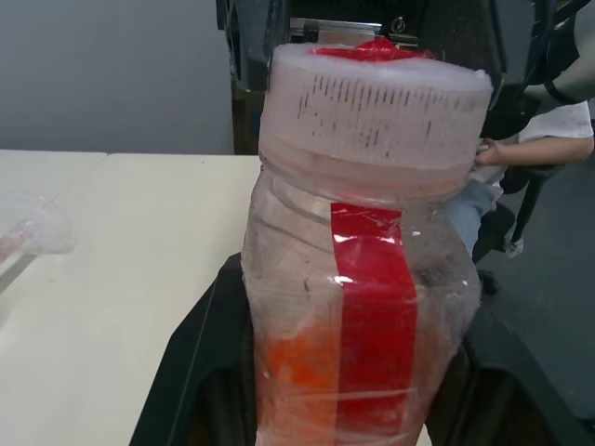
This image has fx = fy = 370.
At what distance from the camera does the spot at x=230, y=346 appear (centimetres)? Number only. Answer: 5.9
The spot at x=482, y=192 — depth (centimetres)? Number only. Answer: 97.4
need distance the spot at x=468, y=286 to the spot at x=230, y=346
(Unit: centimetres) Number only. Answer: 4.1
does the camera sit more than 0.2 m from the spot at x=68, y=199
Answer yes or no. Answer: Yes
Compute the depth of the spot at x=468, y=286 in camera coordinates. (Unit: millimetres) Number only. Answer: 62
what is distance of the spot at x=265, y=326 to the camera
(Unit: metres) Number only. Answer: 0.062
